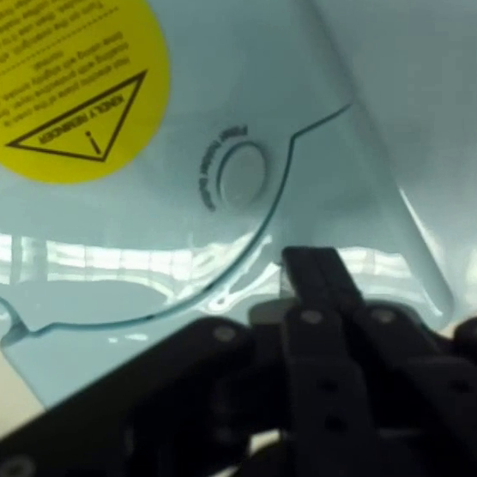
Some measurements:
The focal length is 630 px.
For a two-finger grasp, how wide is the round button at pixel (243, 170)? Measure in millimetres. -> about 14 millimetres
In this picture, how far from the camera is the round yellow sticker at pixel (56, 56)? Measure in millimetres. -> about 180 millimetres
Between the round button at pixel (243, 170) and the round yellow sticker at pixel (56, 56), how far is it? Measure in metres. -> about 0.063 metres
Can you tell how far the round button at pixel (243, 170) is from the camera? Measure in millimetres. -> about 185 millimetres
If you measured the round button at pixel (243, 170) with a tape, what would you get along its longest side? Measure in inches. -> about 0.8 inches
